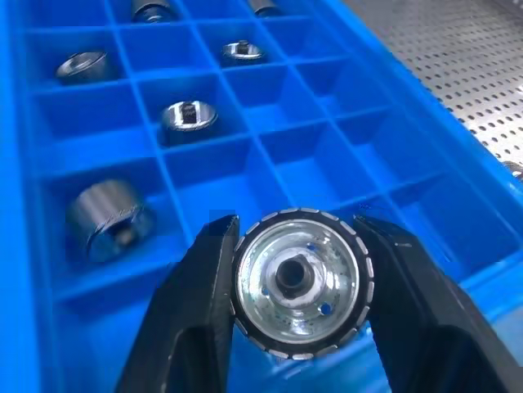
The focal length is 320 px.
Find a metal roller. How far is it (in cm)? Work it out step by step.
Location: (109, 219)
Edges: (92, 186), (128, 250)
Apparent span = √((128 - 92)² + (250 - 186)²) = 73 px
Real span ≈ 3.3 cm
Distance from the camera = focal length · real span / apparent span = 320 · 3.3 / 73 = 14.5 cm
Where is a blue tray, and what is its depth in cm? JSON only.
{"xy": [329, 127], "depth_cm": 19.2}
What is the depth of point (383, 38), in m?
0.380
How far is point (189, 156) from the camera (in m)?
0.168
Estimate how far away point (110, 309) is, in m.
0.132
